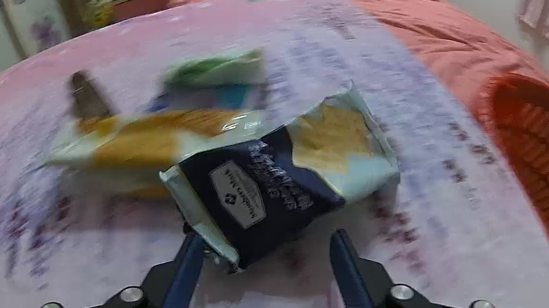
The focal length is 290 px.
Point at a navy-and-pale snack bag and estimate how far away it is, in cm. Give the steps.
Position in the image: (248, 195)
Edges: (261, 136), (309, 222)
Span in the image = sqrt((309 - 261)^2 + (222 - 136)^2) = 98 px
Real span ≈ 4.3 cm
Depth = focal length * real span / span in the image = 290 * 4.3 / 98 = 12.7 cm
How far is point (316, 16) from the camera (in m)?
0.324
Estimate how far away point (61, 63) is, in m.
0.314
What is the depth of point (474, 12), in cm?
203.8
